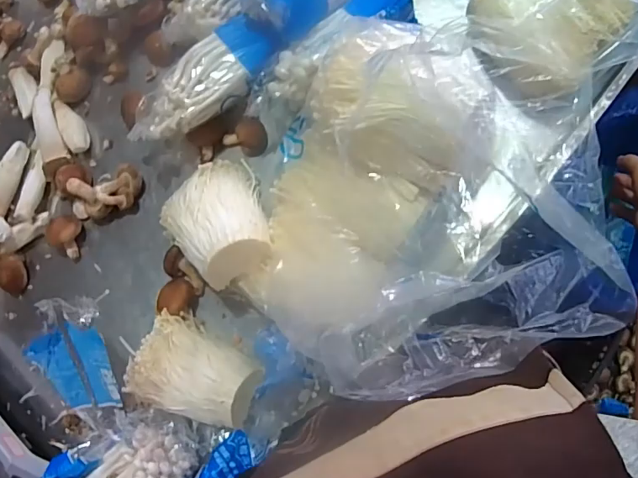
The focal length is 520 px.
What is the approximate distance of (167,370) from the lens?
492 mm

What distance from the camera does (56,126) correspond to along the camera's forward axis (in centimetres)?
58.8

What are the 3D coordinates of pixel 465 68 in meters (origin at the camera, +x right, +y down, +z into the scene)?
(0.113, -0.132, 0.374)

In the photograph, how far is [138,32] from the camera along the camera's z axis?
1.955ft

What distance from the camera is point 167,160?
1.939ft

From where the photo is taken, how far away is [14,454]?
0.490 metres

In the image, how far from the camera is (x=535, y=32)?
0.453 m

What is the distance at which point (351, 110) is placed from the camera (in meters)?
0.392

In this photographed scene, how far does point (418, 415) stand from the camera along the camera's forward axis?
0.713 ft

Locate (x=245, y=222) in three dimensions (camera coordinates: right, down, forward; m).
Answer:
(-0.067, -0.014, 0.465)

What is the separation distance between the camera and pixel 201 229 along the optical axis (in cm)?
46.5
